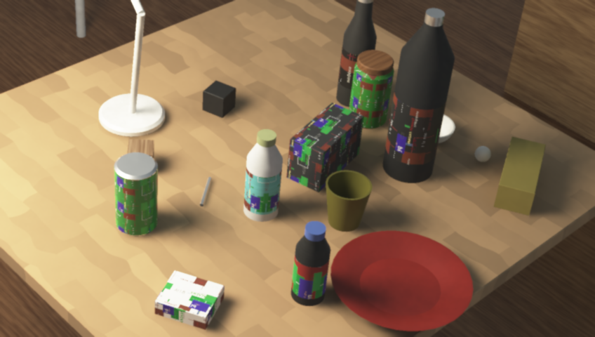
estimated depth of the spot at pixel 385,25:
3.75 metres
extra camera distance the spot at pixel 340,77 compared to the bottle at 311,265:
0.45 metres
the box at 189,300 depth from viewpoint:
1.63 metres
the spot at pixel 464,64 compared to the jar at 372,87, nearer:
The jar at 372,87
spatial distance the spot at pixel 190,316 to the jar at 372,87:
0.58 metres
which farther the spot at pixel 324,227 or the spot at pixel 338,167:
The spot at pixel 338,167
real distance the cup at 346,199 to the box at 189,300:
0.30 metres
